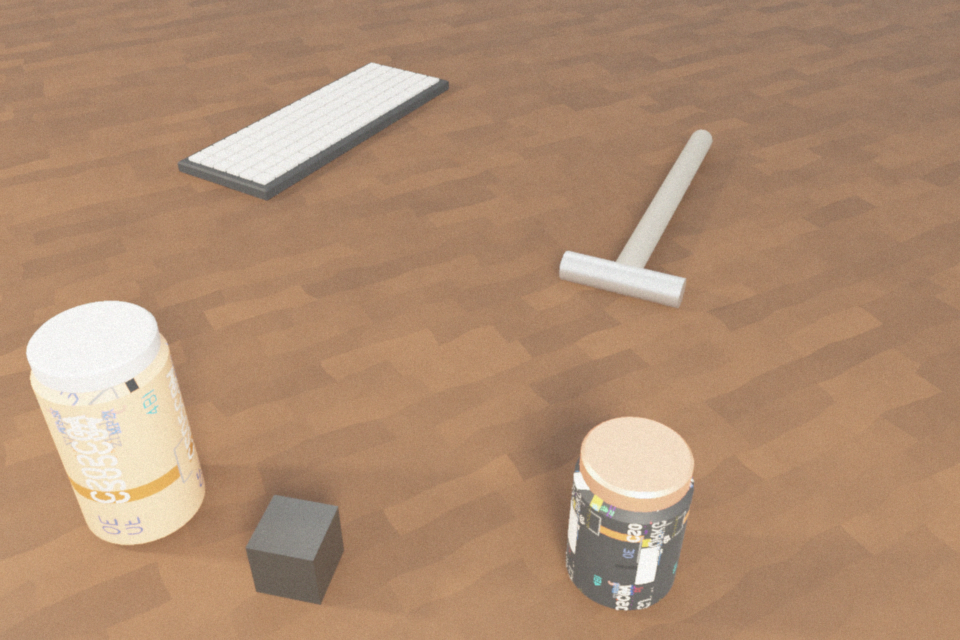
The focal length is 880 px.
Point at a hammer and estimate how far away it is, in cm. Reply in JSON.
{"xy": [644, 240], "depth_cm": 82.5}
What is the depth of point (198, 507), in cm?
58.6
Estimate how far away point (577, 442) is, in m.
0.65
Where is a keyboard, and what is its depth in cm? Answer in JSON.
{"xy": [312, 130], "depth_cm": 103.5}
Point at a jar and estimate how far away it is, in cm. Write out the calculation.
Position in the image: (629, 512)
Opposite edges: (619, 609), (640, 418)
Apparent size = sqrt((640 - 619)**2 + (609 - 418)**2) = 192 px
True size ~ 11.5 cm
Depth = focal length * true size / apparent size = 880 * 11.5 / 192 = 52.7 cm
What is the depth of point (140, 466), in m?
0.53
